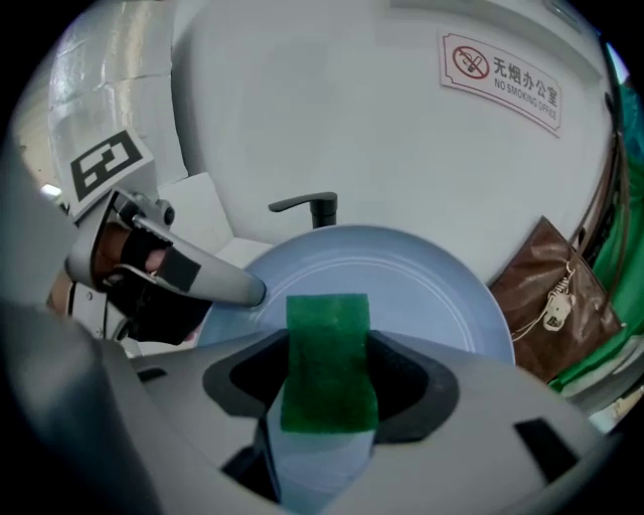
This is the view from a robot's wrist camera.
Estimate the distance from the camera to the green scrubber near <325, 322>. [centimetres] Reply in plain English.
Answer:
Approximately 9.5 centimetres.
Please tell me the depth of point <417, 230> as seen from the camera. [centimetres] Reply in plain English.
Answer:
About 28.0 centimetres.
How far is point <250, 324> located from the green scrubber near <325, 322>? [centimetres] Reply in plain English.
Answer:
That's roughly 6.8 centimetres.
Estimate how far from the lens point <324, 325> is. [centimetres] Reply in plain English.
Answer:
Depth: 9.5 centimetres.
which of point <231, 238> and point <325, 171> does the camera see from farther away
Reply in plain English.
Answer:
Point <231, 238>, it's more distant.
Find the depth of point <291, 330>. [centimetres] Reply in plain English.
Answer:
Close to 9.5 centimetres.
